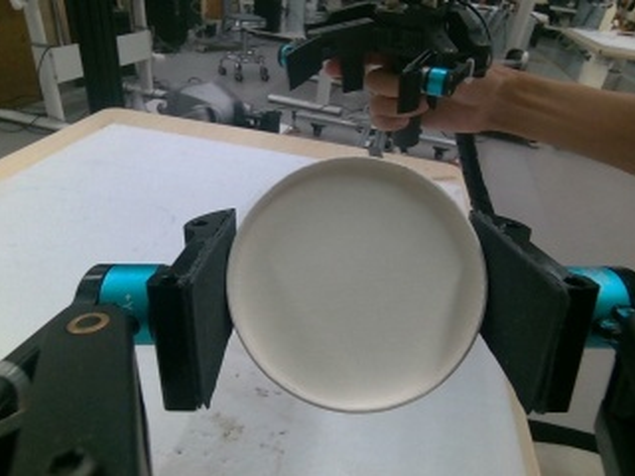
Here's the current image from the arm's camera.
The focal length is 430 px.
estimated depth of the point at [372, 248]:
9.5 centimeters
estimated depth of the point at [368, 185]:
9.7 centimeters
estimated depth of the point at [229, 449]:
24.2 centimeters
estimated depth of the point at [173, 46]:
353.8 centimeters
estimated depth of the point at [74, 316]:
6.8 centimeters
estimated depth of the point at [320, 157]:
61.2 centimeters
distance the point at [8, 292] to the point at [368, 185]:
33.6 centimeters
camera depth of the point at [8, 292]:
32.1 centimeters
